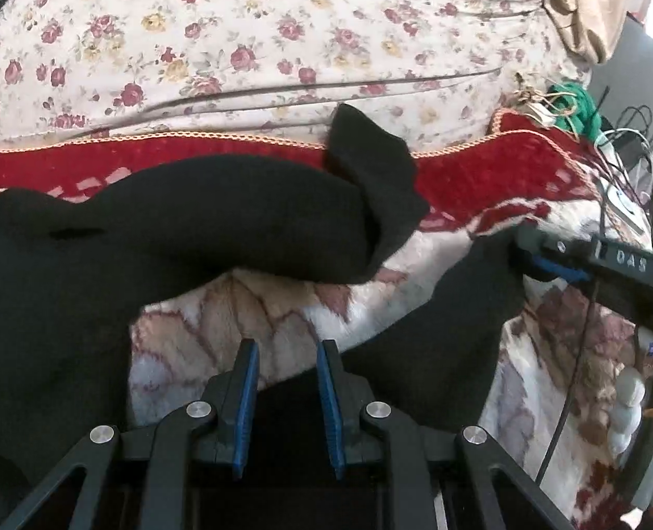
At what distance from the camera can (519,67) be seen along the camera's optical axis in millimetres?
364

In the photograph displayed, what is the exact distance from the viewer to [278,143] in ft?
1.032

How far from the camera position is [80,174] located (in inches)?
7.92

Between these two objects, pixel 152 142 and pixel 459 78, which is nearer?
pixel 152 142

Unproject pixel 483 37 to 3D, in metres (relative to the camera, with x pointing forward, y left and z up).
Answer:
(0.343, -0.245, 0.335)

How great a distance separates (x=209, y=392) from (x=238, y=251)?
8.9 cm

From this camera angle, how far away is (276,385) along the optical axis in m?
0.137

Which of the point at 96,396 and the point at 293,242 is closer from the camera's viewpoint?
the point at 96,396

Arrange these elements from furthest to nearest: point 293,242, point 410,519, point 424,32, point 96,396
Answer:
point 424,32 → point 293,242 → point 96,396 → point 410,519

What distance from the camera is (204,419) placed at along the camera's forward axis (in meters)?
0.069

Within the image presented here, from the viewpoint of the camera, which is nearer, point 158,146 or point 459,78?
point 158,146

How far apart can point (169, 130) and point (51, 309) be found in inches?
9.20

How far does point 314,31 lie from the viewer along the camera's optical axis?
0.276 m

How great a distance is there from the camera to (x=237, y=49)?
0.839ft

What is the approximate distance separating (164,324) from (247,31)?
0.948 ft

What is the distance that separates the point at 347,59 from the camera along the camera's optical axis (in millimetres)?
297

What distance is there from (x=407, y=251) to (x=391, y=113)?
19.2cm

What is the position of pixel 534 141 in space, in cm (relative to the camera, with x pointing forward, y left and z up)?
(33.7, -28.1, 16.2)

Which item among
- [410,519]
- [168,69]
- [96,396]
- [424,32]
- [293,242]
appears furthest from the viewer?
[424,32]

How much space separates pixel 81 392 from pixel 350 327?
0.140 meters

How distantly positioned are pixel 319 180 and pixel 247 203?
52 mm

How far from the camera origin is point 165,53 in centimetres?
23.1

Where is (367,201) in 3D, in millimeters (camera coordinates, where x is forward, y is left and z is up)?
(222, -29, 45)
